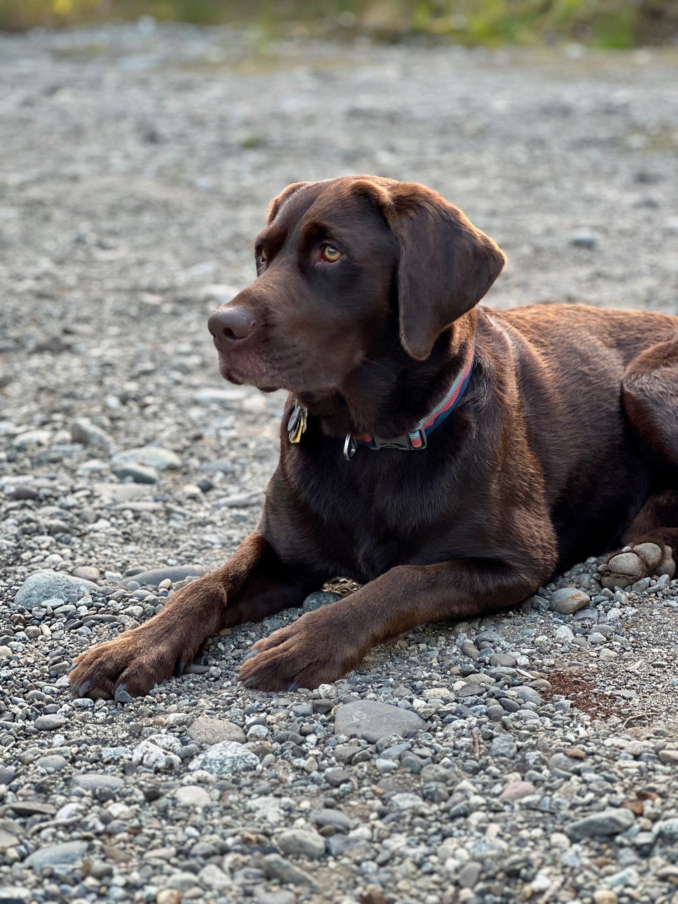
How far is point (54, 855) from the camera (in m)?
2.57
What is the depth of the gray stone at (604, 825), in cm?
260.2
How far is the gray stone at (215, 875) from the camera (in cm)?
250.0
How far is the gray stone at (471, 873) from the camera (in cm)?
250.0
